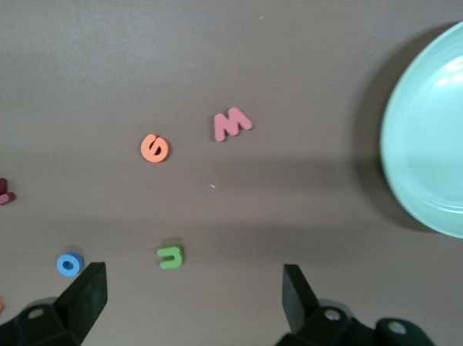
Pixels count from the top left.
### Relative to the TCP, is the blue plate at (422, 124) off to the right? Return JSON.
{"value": true}

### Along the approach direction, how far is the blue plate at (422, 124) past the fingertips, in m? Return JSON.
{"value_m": 0.115}

